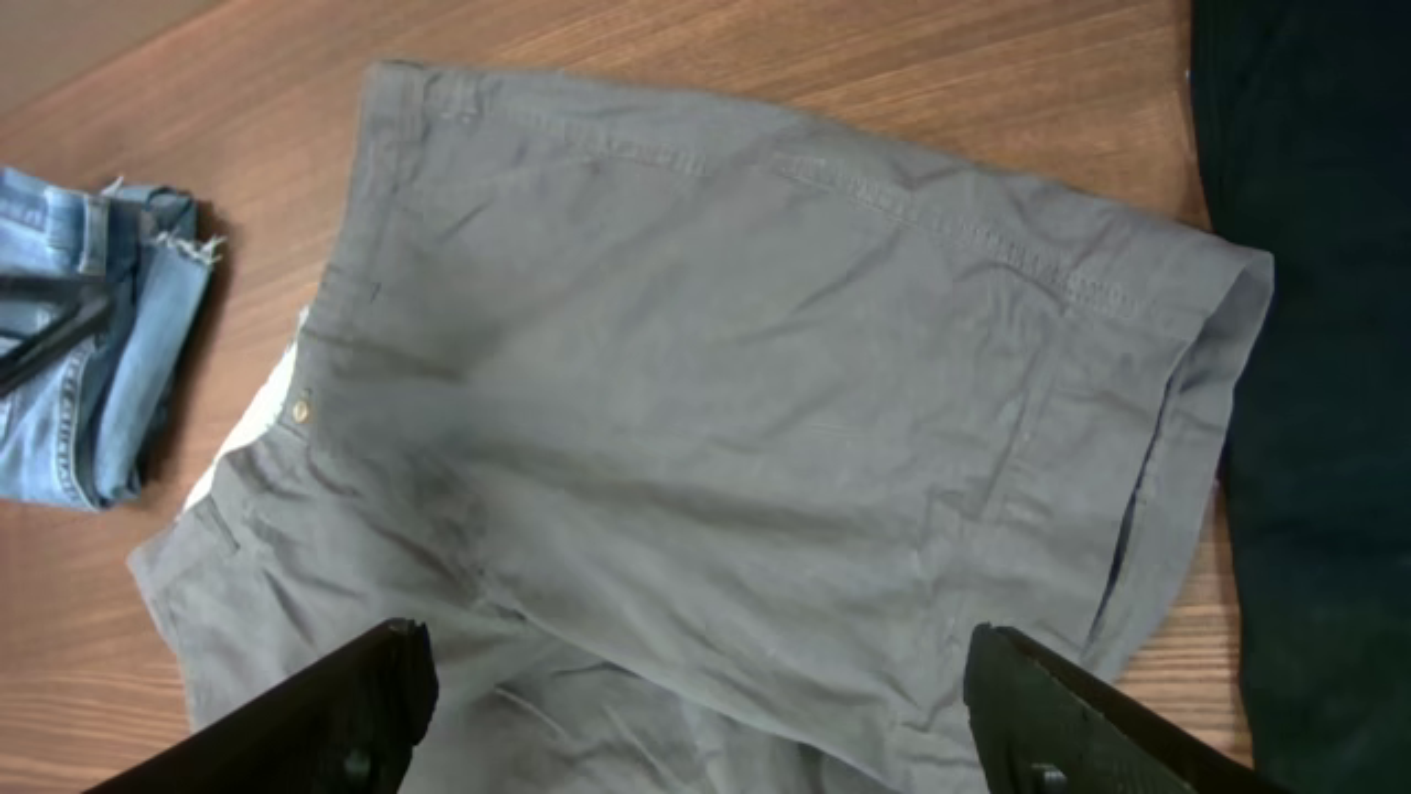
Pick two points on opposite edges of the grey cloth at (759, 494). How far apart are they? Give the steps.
Real span ≈ 49.0 cm
Edges: (298, 356), (1160, 615)
Span in pixels = sqrt((1160 - 298)^2 + (615 - 356)^2) = 900 px
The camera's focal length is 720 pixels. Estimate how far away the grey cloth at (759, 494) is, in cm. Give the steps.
Depth = focal length * real span / span in pixels = 720 * 49.0 / 900 = 39.2 cm
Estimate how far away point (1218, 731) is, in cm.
28.6
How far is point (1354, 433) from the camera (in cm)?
26.8
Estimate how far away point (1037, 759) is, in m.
0.078
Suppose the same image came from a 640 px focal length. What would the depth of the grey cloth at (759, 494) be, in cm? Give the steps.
Depth = focal length * real span / span in pixels = 640 * 49.0 / 900 = 34.8 cm
